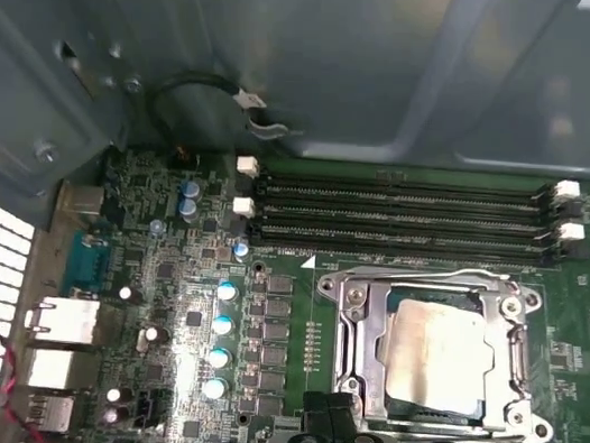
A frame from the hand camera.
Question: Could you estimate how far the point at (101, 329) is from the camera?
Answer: Depth: 17.8 centimetres.

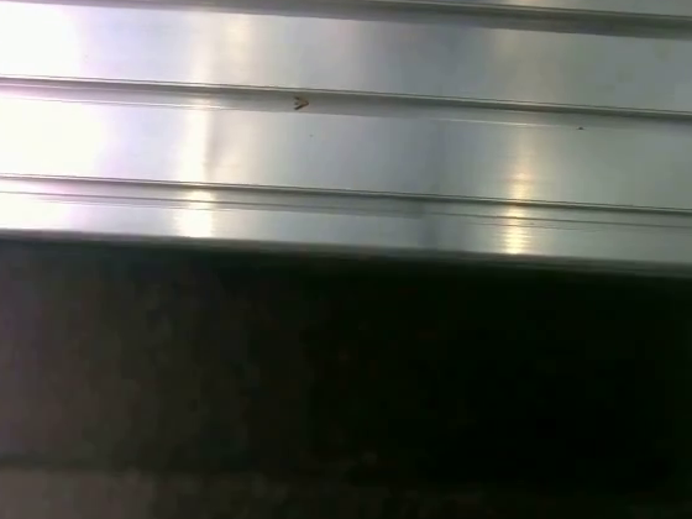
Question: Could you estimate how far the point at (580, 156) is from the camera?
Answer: Depth: 20.2 centimetres.

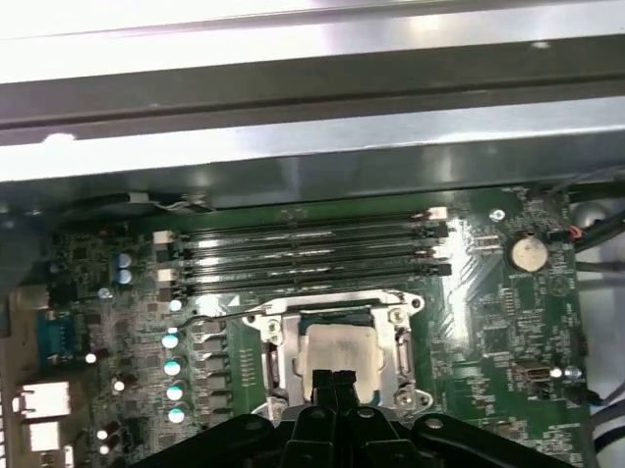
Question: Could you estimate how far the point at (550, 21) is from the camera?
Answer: Depth: 25.3 centimetres.

